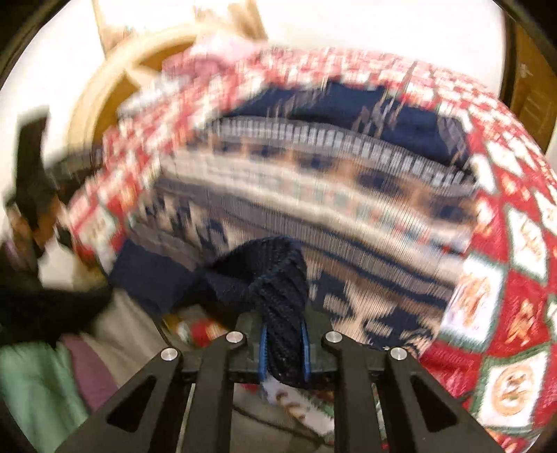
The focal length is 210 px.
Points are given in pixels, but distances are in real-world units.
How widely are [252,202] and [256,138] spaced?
0.413 ft

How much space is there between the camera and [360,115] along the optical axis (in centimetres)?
27.3

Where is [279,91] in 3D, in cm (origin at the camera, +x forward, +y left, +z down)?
(38.8, 0.4, -32.7)

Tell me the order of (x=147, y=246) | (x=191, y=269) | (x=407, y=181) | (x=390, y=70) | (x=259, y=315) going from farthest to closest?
(x=390, y=70)
(x=147, y=246)
(x=191, y=269)
(x=407, y=181)
(x=259, y=315)

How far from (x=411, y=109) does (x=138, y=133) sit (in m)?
0.790

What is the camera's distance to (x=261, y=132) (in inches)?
12.16

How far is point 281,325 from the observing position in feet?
0.291

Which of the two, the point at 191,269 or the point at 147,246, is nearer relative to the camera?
the point at 191,269

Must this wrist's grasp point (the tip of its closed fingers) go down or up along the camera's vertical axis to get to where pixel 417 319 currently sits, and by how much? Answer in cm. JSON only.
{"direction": "down", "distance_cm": 3.3}

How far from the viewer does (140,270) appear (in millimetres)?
251

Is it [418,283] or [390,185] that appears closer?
[418,283]

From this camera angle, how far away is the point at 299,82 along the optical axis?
508mm

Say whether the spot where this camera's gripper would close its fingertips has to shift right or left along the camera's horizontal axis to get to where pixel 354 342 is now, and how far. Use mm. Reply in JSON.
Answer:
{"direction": "right", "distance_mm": 27}

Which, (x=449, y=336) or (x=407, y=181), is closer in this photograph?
(x=449, y=336)

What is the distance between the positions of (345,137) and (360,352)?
0.272 meters

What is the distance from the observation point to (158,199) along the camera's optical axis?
1.040ft

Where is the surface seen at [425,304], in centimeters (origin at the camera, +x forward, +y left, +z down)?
(15.3, -12.9, 5.7)

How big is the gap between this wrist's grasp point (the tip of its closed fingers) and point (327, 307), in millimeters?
67

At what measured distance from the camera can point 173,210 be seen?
0.962ft

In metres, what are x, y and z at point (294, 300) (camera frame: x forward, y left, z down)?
(0.095, -0.006, 0.027)

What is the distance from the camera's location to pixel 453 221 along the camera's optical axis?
0.163 metres

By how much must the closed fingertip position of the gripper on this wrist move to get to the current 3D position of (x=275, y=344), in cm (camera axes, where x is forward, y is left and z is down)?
(-4.3, 0.3, 0.9)

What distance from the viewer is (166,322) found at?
0.210 metres

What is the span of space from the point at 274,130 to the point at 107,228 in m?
0.355

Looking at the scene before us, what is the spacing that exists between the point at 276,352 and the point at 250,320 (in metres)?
0.019

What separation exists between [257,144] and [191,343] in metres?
0.276

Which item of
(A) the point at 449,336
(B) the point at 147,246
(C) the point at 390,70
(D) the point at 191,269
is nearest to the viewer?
(A) the point at 449,336
